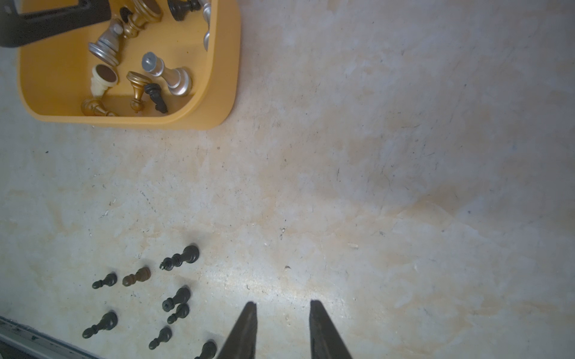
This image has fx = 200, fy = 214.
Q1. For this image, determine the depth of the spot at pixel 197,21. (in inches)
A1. 9.2 in

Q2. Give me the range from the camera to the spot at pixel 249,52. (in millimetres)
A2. 220 mm

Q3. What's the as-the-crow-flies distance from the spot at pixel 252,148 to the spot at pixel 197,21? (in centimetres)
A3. 15.5 cm

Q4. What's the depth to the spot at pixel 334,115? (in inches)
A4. 7.8 in

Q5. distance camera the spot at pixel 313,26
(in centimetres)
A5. 20.2 cm

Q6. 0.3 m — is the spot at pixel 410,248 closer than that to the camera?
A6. yes

